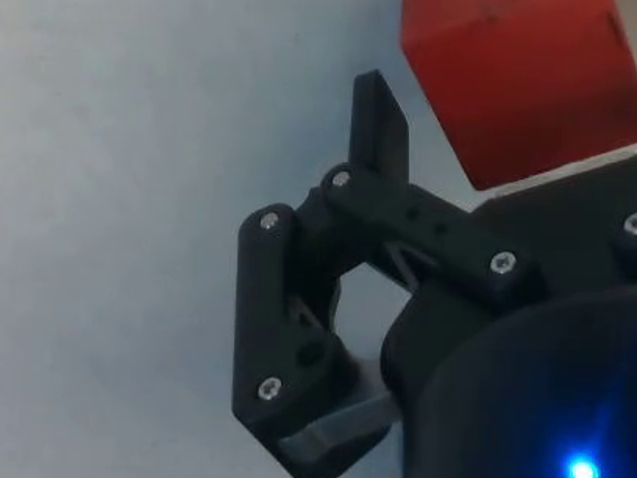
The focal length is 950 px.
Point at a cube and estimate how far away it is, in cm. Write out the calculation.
Location: (526, 36)
Edge pixels: (415, 76), (617, 10)
Span in the image = sqrt((617 - 415)**2 + (76 - 10)**2) = 213 px
Real span ~ 4.8 cm
Depth = focal length * real span / span in the image = 950 * 4.8 / 213 = 21.4 cm
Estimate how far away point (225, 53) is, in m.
0.276
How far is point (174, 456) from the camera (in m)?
0.398
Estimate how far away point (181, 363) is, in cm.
36.1
